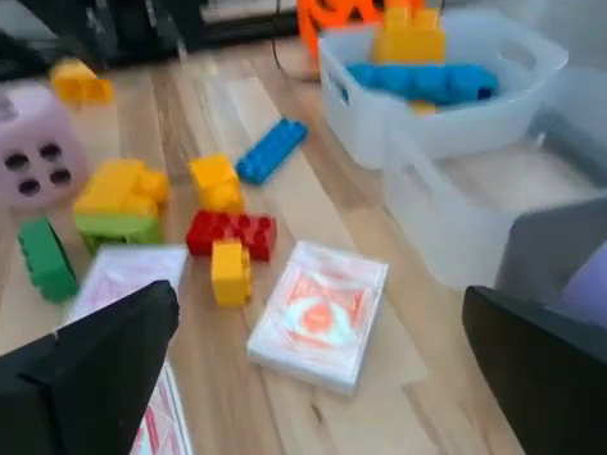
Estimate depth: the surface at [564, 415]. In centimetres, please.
8 cm
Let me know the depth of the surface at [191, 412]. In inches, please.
9 in
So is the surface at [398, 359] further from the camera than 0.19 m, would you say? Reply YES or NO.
YES
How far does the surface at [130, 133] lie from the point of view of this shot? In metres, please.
0.44 m
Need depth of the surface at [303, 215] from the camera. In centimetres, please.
35 cm
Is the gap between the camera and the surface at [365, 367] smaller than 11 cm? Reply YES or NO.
NO
